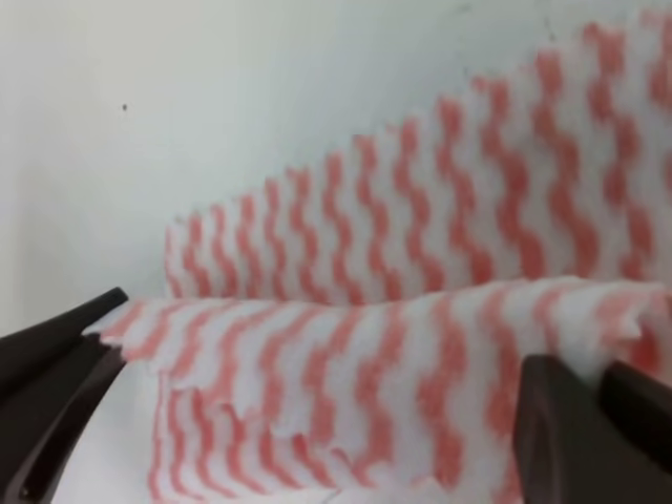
**Please compare point <36, 26> and point <102, 271> and say which is nearer to the camera.**
point <102, 271>

**i need the depth for point <30, 175>
I need it in centimetres.**
34.5

**depth from camera for point <647, 206>
I need it in centimetres.**
15.3

**What's the depth of point <639, 263> in this frame? I need it in centimetres.**
15.3

**Find the distance between point <324, 165> and the camera. I need it in centimetres.**
21.6

**I want to know how far point <290, 130> is from the camera. I need it in centimetres.**
22.8

**How distant is point <324, 165> from point <290, 130>? I need it in centimetres.**
2.2

**What is the true 3D distance from point <36, 26> to point <30, 175>? I need it in centimetres.**
8.1

